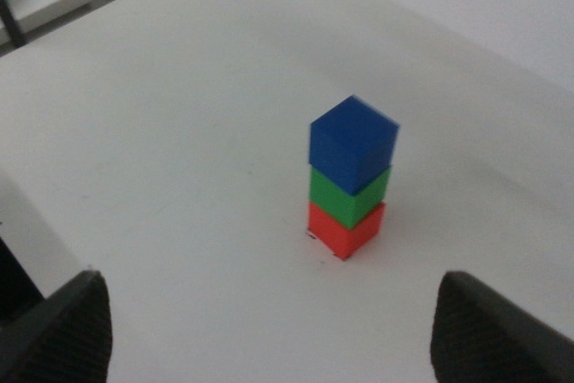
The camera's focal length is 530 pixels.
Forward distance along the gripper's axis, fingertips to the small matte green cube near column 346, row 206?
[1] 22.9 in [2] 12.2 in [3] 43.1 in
[2] 12.2 in
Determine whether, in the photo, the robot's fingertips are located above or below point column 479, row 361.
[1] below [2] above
[2] above
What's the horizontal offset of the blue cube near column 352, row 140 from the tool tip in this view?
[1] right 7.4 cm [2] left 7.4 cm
[1] right 7.4 cm
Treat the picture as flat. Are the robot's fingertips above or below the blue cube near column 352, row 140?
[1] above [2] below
[2] below
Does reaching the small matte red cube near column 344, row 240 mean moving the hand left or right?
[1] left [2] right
[2] right
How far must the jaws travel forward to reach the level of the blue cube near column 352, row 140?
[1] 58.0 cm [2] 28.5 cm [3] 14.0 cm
[2] 28.5 cm
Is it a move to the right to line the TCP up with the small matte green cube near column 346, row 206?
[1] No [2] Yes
[2] Yes
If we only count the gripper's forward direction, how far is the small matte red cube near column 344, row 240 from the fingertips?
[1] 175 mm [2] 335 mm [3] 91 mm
[2] 335 mm
